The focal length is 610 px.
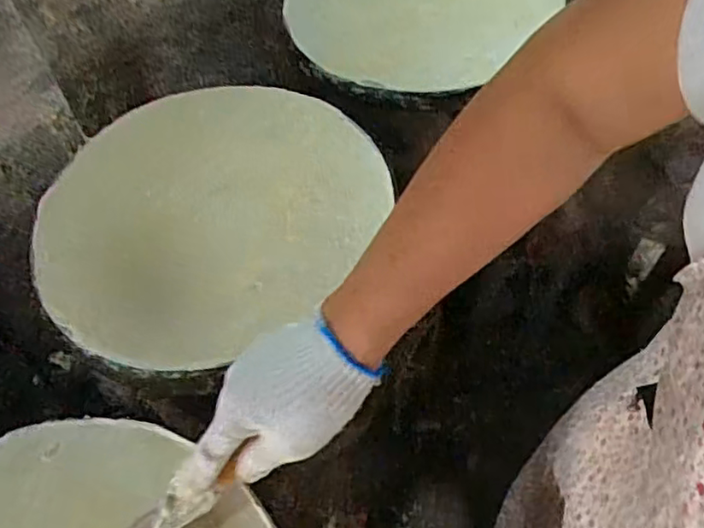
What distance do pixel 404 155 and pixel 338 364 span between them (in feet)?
1.524

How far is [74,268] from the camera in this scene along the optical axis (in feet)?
2.016

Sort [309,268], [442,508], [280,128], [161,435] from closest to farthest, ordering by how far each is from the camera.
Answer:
[161,435], [309,268], [280,128], [442,508]

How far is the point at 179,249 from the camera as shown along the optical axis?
0.635 meters

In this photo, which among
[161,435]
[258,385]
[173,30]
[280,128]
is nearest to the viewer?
[258,385]

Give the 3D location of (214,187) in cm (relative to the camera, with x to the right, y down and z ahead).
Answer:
(-15.5, -8.6, 69.3)

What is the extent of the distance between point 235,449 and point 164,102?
51.5 cm

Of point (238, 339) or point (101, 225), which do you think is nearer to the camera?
point (238, 339)

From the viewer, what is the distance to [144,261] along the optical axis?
24.73 inches

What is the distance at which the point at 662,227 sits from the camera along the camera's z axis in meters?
1.036

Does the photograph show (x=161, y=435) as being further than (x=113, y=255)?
No

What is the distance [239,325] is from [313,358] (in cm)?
18.7

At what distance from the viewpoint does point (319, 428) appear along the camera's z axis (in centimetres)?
40.8

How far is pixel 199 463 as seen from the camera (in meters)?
0.434

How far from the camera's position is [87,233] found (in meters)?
0.647

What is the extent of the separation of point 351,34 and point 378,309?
617 millimetres

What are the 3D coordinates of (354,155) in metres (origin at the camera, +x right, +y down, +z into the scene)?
(0.003, -0.123, 0.698)

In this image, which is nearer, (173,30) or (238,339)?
(238,339)

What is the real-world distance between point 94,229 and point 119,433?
9.13 inches

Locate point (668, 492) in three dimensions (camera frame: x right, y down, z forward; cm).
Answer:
(14.3, 10.3, 27.7)

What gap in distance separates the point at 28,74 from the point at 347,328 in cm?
58.1

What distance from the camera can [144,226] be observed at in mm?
655

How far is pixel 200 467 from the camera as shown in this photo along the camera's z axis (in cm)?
43.6
